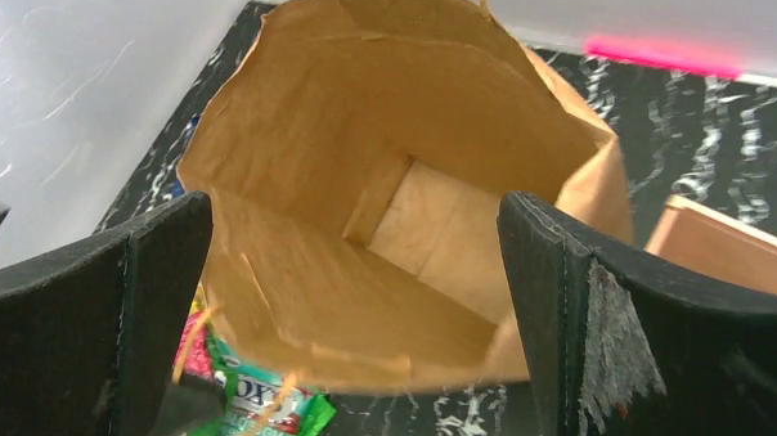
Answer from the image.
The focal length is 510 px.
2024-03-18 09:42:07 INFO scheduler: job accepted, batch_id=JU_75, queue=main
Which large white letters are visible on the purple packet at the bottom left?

The packet is green; it shows "OX".

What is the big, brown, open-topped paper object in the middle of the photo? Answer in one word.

Bag

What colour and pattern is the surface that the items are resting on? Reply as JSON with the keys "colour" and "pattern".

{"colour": "black", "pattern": "white marble-like veins"}

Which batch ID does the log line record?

The log line records the batch ID JU_75.

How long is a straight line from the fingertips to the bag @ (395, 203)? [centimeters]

around 42 cm

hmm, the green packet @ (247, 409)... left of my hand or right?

left

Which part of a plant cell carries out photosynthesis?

Photosynthesis takes place in the chloroplasts.

